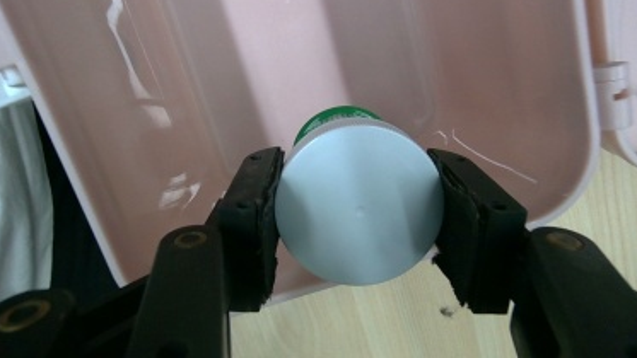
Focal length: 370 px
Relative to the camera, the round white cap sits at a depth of 0.084 m.
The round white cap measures 0.039 m across.
